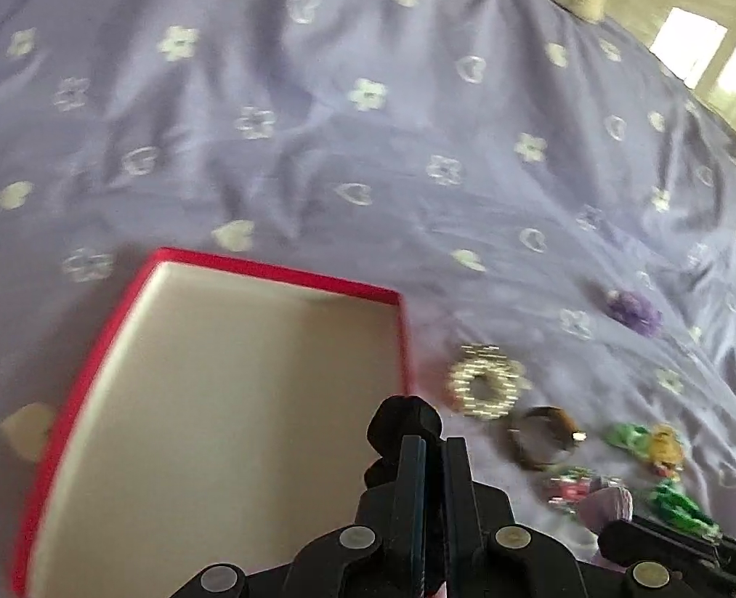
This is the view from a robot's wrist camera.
At what distance from the camera does point 389,36 appear?
1. 49 cm 2. 102 cm
1. 49 cm

Give me the range from the camera to point 585,372.
1. 24 cm 2. 40 cm 3. 9 cm 4. 15 cm
2. 40 cm

Can you estimate how far point 344,253 is from point 635,57?
1. 124 cm 2. 64 cm 3. 239 cm 4. 33 cm
2. 64 cm

what is distance of point 516,413 to the camera
1. 66 cm 2. 34 cm 3. 128 cm 4. 247 cm
2. 34 cm

Which is closer: point 635,57, point 215,159?
1. point 215,159 2. point 635,57
1. point 215,159

Need the closer of point 344,253 and point 702,120 to the camera.
1. point 344,253 2. point 702,120
1. point 344,253

Report the point-to-point distance between point 215,159 and point 585,372.
1. 44 cm 2. 69 cm
1. 44 cm

